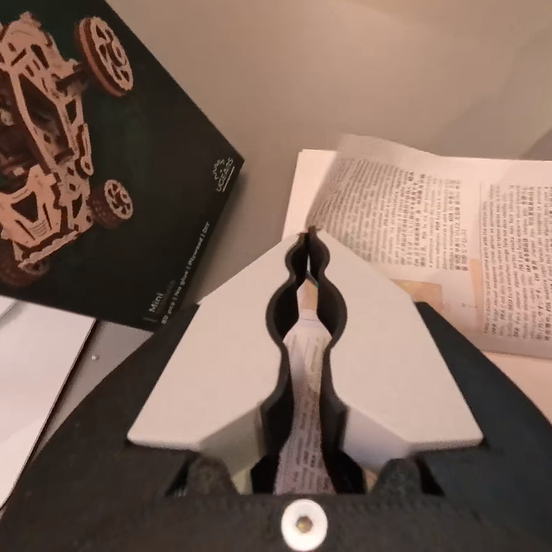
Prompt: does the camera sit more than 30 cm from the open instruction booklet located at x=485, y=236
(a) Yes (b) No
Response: b

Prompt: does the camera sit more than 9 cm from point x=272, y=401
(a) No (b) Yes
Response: a

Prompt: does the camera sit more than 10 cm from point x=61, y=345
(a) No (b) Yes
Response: b

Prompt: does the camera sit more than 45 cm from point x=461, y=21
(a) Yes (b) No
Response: b

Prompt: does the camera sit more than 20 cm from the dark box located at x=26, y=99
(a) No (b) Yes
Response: a

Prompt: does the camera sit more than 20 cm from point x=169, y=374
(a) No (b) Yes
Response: a

